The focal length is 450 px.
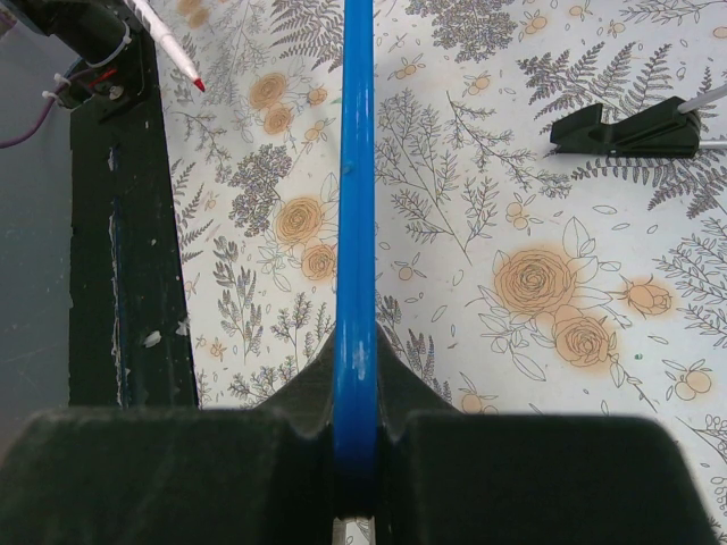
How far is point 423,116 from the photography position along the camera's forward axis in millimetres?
322

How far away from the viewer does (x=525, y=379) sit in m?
0.235

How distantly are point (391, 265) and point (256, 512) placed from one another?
0.835 feet

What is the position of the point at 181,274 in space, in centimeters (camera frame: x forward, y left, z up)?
(36.0, 14.8, 0.3)

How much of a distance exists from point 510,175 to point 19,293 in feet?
1.519

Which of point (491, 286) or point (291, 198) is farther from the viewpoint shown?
point (291, 198)

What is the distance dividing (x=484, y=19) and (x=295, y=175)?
18.5 centimetres

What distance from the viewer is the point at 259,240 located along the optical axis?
0.339m

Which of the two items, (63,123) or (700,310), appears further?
(63,123)

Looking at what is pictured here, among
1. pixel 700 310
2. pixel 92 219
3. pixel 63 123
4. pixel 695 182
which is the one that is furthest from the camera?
pixel 63 123

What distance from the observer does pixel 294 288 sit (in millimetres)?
311

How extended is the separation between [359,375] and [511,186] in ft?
0.730

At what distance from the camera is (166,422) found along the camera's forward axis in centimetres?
4.0

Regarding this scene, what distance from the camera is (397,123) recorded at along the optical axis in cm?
32.9

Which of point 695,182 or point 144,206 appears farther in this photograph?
point 144,206

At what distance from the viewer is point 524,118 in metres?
0.291

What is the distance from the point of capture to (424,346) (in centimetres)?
26.2

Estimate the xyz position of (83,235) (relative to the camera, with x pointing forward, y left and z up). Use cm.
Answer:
(42.6, 27.0, 4.1)

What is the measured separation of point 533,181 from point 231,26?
36.3cm

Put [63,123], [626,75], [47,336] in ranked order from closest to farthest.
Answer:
1. [626,75]
2. [47,336]
3. [63,123]

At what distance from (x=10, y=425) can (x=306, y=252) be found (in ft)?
0.976

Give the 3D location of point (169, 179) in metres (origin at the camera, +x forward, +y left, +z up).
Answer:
(0.406, 0.178, 0.089)

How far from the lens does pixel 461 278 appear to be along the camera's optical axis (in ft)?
0.881
